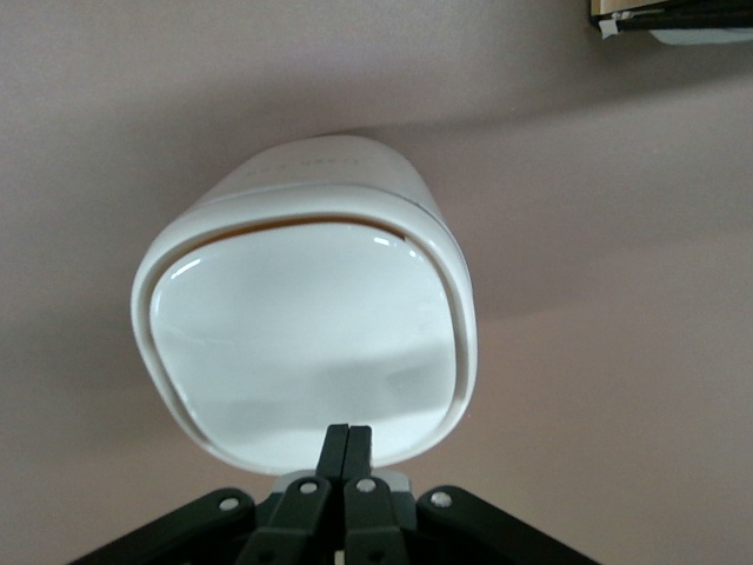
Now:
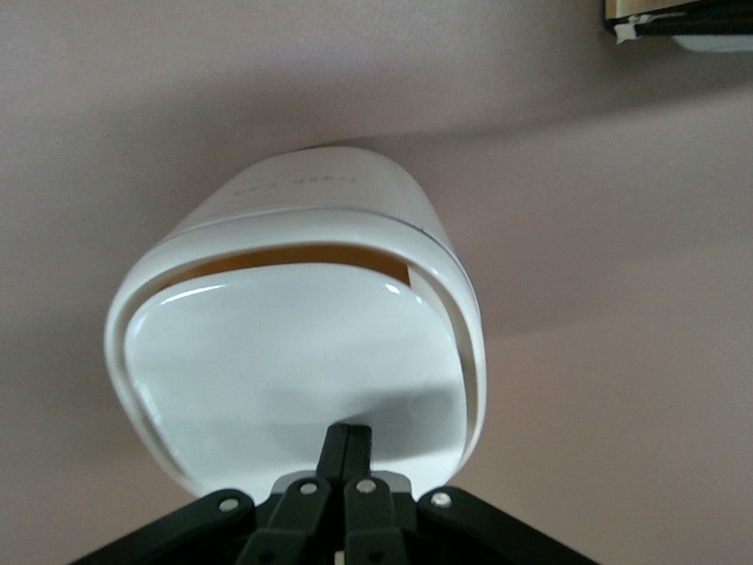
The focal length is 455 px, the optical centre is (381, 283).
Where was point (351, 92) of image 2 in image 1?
[353, 84]
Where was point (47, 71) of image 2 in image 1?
[70, 64]
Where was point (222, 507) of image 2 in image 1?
on the gripper
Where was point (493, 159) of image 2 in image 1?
[487, 148]
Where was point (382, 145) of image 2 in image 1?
[383, 134]
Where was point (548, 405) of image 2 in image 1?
[541, 386]
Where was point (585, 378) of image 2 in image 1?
[576, 359]
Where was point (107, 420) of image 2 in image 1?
[120, 399]
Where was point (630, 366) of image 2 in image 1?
[619, 348]
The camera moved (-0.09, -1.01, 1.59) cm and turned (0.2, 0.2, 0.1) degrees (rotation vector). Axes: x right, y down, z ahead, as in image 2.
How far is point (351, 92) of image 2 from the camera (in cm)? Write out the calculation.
In image 1: (353, 84)
Lens distortion: small
Corrected for the turn = (353, 84) rotated by (-0.2, -0.2, -0.1) degrees = (351, 86)
Parallax in y = 86 - 92 = -6 px, too small to triangulate
Estimated depth ≈ 23.8 cm
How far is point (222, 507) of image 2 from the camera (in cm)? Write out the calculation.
In image 1: it moves with the camera, so can't triangulate
Estimated depth ≈ 10.0 cm
